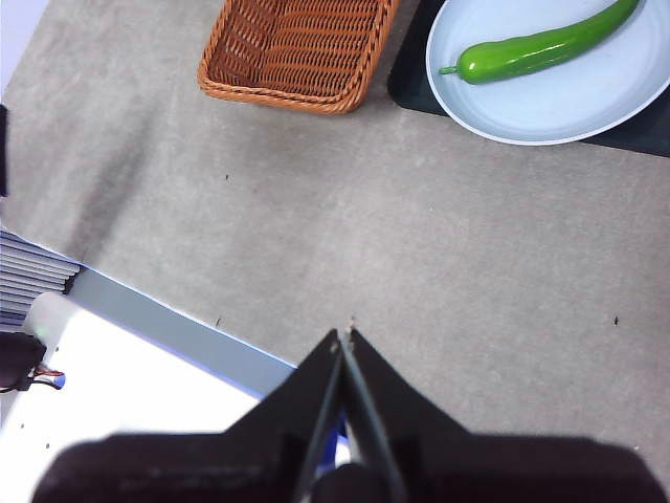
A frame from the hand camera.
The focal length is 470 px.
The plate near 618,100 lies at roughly 14.5 inches from the camera.
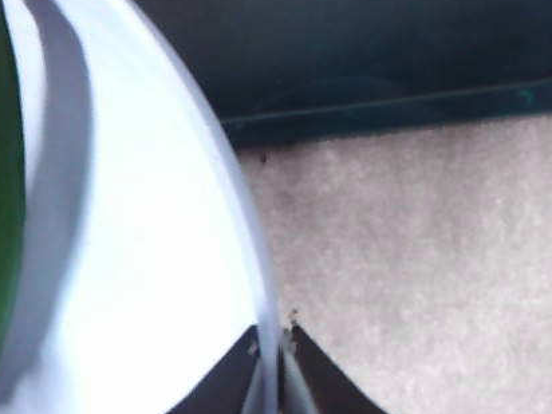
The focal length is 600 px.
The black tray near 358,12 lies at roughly 9.0 inches from the camera.
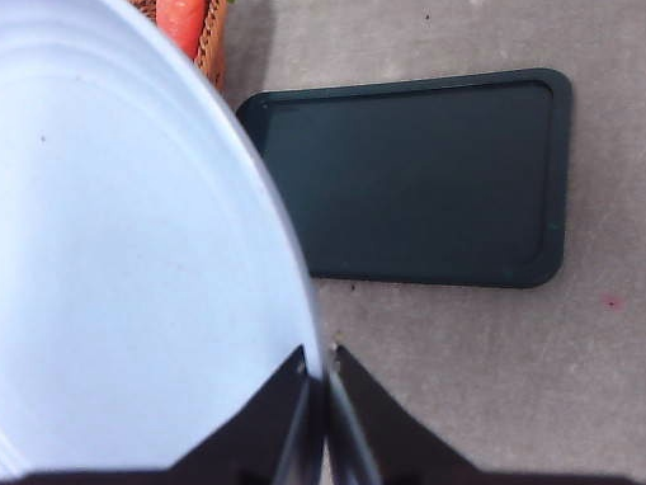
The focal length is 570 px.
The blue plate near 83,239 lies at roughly 6.8 inches from the camera.
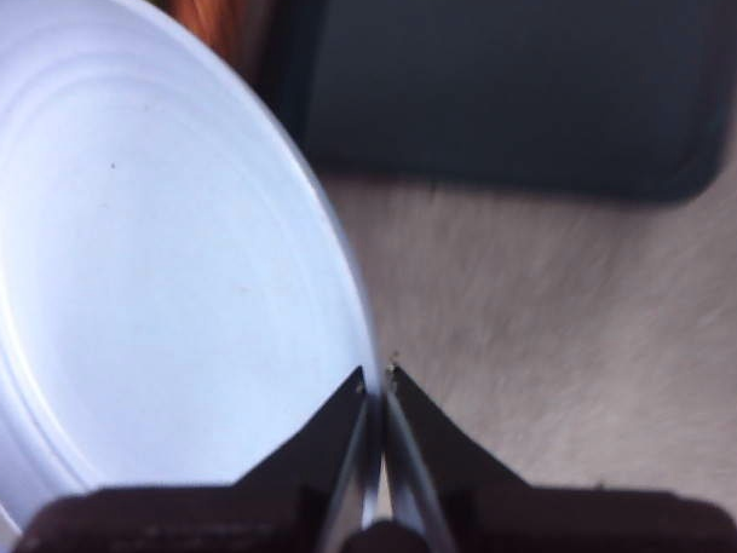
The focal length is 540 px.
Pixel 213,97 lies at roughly 5.5 inches from the camera.
